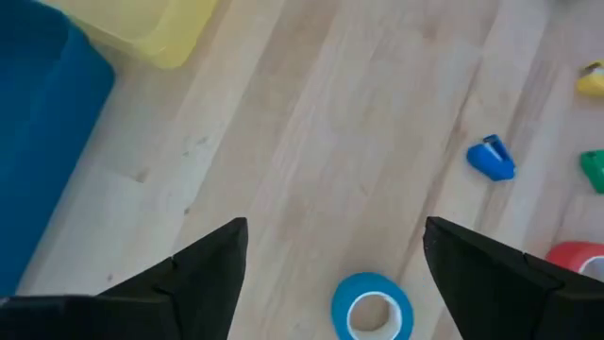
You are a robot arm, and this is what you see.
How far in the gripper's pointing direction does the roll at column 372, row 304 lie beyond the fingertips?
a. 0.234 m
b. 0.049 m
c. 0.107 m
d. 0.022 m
c. 0.107 m
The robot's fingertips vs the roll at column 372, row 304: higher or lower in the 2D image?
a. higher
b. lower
a. higher
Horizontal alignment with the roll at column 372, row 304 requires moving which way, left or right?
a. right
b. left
a. right
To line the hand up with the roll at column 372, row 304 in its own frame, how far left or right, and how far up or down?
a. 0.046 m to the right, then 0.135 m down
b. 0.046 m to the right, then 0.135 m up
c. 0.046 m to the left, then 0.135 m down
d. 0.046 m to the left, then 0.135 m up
a. 0.046 m to the right, then 0.135 m down
